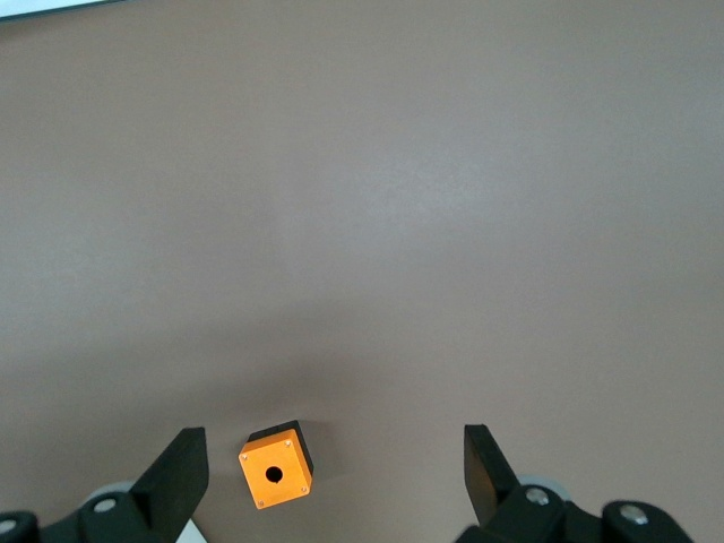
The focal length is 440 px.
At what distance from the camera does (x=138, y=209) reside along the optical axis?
590mm

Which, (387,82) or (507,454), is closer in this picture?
(387,82)

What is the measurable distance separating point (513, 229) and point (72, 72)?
625mm

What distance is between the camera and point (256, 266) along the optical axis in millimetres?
599

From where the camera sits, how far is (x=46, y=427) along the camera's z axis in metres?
0.612

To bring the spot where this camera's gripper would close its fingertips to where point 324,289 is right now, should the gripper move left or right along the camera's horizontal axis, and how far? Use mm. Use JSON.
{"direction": "left", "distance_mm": 45}

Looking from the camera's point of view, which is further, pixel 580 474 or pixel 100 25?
pixel 580 474

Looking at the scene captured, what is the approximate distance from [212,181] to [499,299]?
42.5cm

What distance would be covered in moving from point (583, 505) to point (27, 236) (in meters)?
0.871

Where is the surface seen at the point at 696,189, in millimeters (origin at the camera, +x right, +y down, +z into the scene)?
(458, -116, 599)

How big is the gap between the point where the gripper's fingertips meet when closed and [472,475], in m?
0.051

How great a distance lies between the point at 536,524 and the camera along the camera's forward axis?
95 millimetres

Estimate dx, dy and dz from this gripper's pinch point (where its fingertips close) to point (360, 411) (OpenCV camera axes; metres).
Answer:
(0.005, 0.135, 0.454)

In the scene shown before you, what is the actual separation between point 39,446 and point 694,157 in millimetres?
999

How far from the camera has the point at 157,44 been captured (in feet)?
1.878

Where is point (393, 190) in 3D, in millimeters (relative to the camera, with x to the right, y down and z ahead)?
(39, -112, 594)

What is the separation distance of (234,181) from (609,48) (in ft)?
1.754

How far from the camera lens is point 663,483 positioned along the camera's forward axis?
0.632 m

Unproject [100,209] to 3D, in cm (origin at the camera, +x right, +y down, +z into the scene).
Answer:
(-35.9, -8.6, 58.9)

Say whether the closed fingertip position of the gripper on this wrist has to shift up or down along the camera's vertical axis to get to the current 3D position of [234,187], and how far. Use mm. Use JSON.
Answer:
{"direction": "up", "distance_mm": 176}

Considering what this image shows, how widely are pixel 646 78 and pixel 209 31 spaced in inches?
23.16

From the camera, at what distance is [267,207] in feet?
1.946

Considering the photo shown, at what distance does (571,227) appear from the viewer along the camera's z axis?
602 mm

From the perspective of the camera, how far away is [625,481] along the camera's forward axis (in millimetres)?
632
